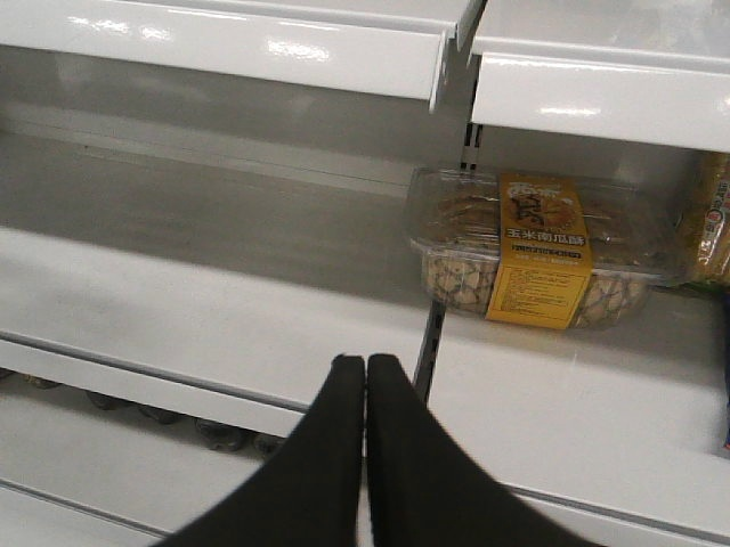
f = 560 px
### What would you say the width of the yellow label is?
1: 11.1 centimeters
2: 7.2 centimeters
2

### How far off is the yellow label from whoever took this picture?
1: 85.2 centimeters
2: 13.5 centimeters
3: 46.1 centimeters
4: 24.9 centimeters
3

